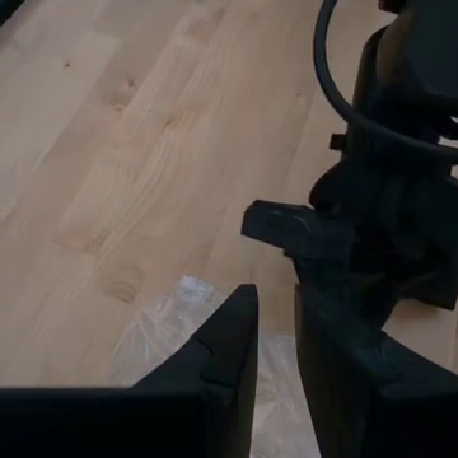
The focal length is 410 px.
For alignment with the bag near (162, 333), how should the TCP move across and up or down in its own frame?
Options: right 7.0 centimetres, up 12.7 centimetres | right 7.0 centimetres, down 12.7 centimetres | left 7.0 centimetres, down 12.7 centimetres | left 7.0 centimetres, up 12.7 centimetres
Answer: left 7.0 centimetres, down 12.7 centimetres
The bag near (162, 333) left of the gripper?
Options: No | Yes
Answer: Yes
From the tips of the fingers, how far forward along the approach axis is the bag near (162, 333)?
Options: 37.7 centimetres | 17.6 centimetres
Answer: 17.6 centimetres
